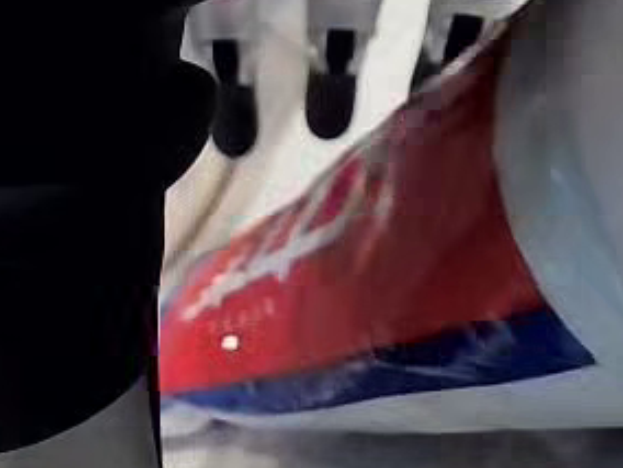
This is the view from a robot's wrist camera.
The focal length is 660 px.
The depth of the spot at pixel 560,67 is 7 cm.
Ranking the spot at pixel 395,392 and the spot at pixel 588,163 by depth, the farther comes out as the spot at pixel 395,392.
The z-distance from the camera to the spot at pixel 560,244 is 7 cm.
